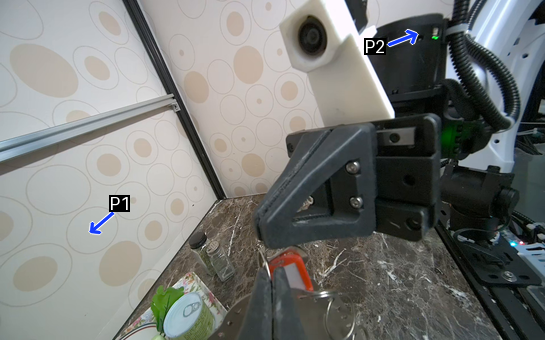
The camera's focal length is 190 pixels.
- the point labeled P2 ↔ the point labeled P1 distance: 0.678m
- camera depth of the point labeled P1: 0.463m
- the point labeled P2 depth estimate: 0.149m
